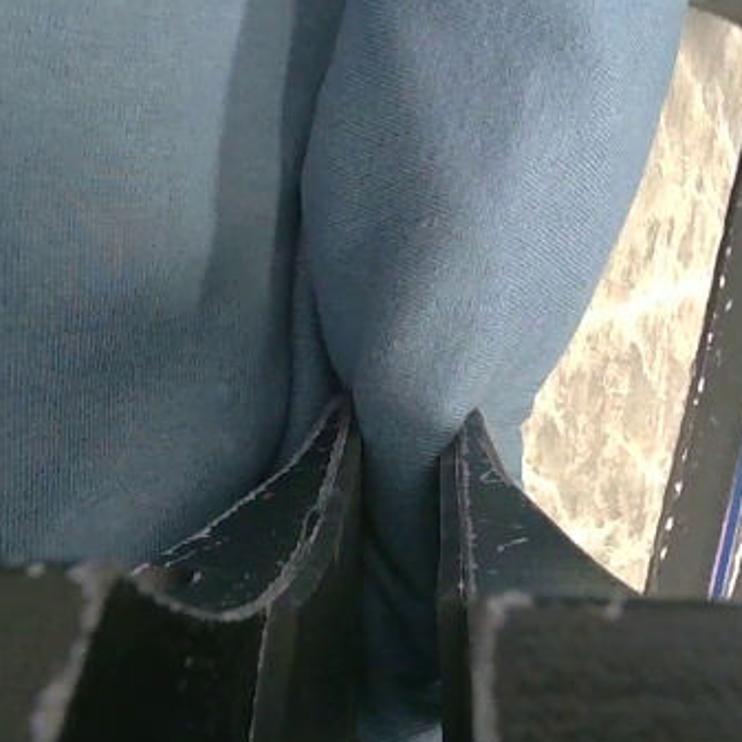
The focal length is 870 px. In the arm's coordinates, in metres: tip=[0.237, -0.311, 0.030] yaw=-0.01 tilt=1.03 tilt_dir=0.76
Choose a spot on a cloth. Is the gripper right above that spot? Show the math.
Cloth: pixel (183, 111)
Going straight down, the gripper lands at: (323, 393)
Offset right in the image ≈ -0.028 m
Offset up in the image ≈ 0.052 m
Image right, in the arm's axes = (cos(yaw), sin(yaw)) = (cos(-0.01), sin(-0.01)) = (1.000, -0.010)
Image up, in the arm's axes = (-sin(yaw), cos(yaw)) = (0.010, 1.000)
Move = offset right · image right + offset up · image up = -0.028 · (1.000, -0.010) + 0.052 · (0.010, 1.000) = (-0.027, 0.052) m
Target = tip + move = (0.237, -0.311) + (-0.027, 0.052) = (0.210, -0.259) m
Distance to move = √((-0.027)² + 0.052²) = 0.059 m
Lined up (within 0.02 m)? 0.059 ≥ 0.02, so no
